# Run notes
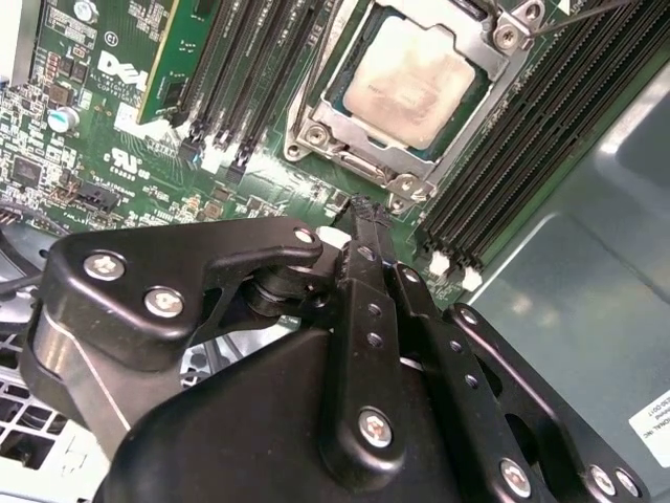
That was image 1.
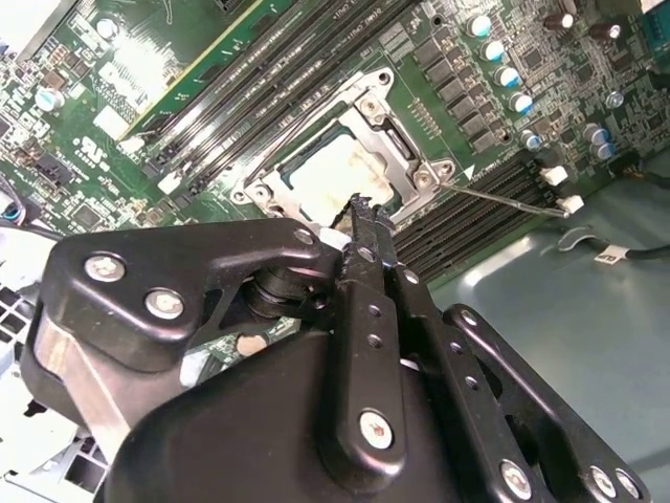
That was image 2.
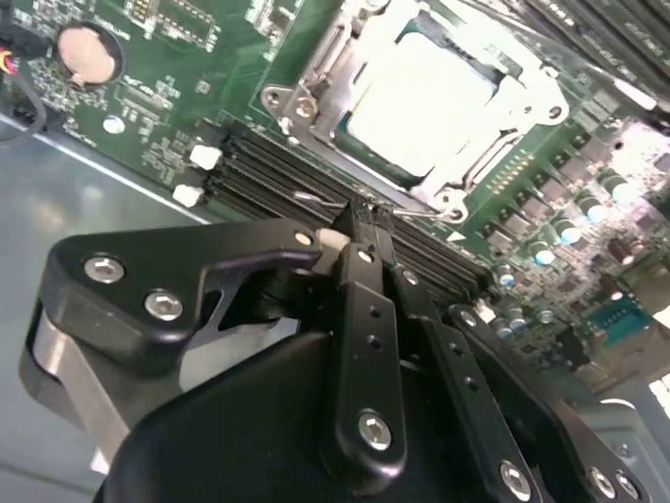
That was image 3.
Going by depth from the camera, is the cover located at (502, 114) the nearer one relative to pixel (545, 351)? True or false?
true
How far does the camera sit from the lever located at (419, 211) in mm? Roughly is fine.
188 millimetres
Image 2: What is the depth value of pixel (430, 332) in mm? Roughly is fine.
96 millimetres
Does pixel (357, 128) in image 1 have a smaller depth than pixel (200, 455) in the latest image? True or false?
false
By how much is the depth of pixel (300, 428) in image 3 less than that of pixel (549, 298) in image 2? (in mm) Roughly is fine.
137 millimetres
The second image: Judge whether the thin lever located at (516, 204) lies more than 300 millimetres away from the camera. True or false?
false
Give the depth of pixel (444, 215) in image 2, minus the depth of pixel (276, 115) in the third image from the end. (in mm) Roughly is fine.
49 millimetres
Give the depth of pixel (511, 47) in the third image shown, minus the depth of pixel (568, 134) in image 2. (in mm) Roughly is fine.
-60 millimetres
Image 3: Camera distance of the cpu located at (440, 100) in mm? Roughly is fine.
151 millimetres
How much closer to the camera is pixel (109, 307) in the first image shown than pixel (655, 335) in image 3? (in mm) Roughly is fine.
136 millimetres
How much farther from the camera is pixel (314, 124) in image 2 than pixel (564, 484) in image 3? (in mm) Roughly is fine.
122 millimetres
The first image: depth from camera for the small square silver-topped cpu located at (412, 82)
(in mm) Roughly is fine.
164 millimetres
